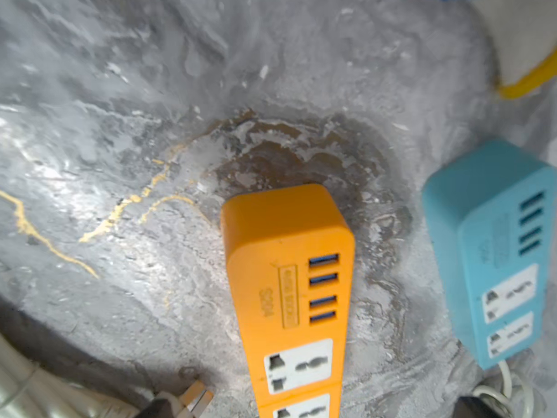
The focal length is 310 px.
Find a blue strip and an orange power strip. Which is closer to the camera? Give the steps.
Blue strip: at (497, 253), depth ≈ 15.0 cm
Orange power strip: at (289, 310), depth ≈ 12.6 cm
Compare the depths: 12.6 < 15.0
Answer: orange power strip
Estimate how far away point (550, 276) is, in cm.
24.0
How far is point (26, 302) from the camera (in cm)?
12.6
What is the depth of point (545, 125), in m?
0.15
